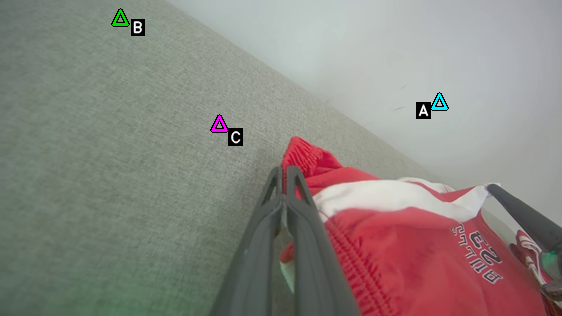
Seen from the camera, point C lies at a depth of 13.8 cm.
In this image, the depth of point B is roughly 13.9 cm.
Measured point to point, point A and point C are 43.1 cm apart.
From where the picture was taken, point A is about 38.9 cm away.
